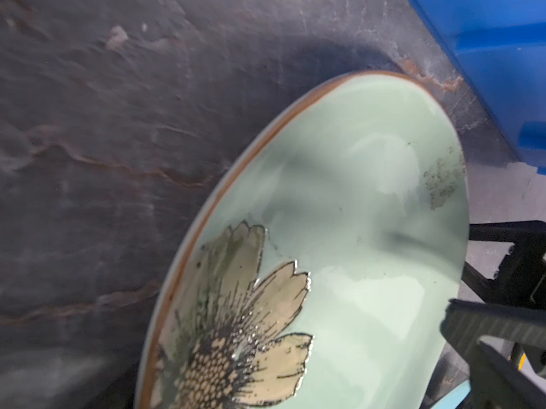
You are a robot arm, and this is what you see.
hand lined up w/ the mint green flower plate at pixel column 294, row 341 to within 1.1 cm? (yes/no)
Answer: no
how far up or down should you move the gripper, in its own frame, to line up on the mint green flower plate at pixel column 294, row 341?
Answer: down: 2.1 cm
